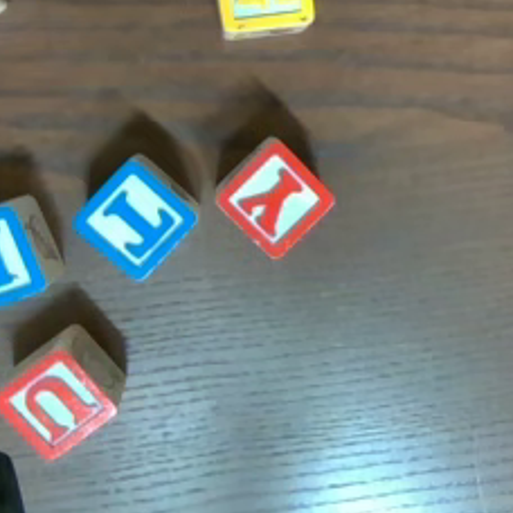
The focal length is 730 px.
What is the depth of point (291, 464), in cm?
30.0
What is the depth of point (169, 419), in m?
0.29
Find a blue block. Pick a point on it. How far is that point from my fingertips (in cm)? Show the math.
Where the fingertips would meet: pixel (358, 497), depth ≈ 9.5 cm
Blue block: pixel (136, 217), depth ≈ 24.0 cm
Forward = object depth - fingertip depth = 24.0 - 9.5 = 14.5 cm
Right of the fingertips ≈ -7.5 cm
Down from the fingertips ≈ -4.1 cm
Total distance = √(forward² + right² + down²) = √(14.5² + (-7.5)² + (-4.1)²) = 16.8 cm
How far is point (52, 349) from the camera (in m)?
0.24
